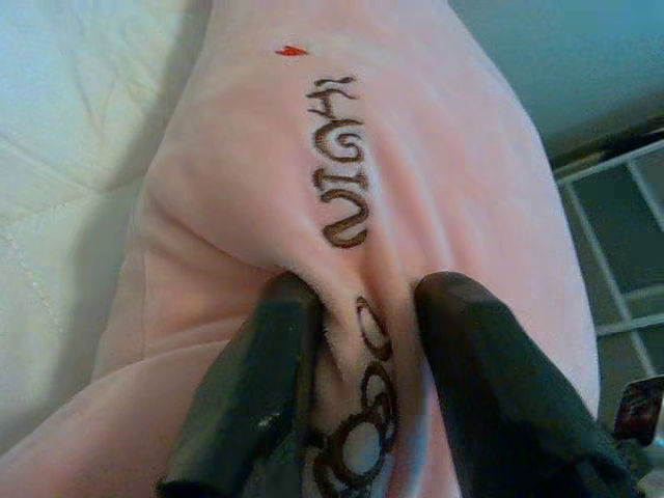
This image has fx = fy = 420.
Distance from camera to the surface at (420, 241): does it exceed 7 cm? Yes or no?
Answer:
yes
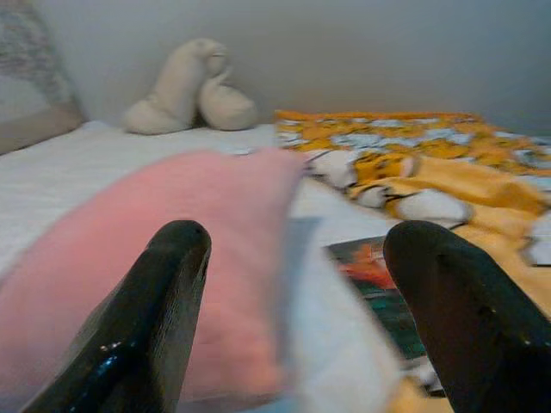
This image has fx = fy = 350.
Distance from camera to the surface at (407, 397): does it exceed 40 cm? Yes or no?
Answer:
no
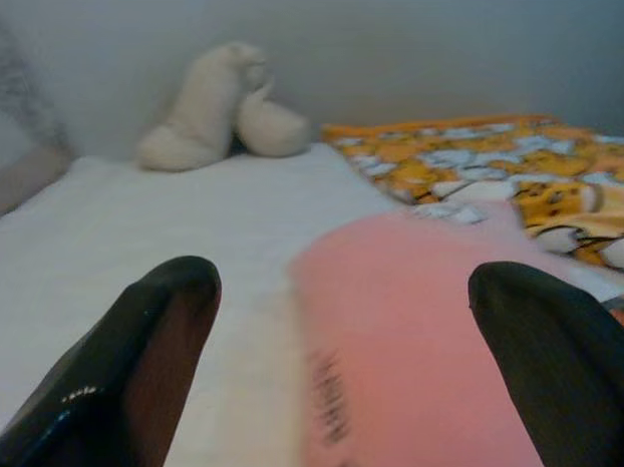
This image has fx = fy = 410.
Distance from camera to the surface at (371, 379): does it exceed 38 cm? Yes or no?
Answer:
no
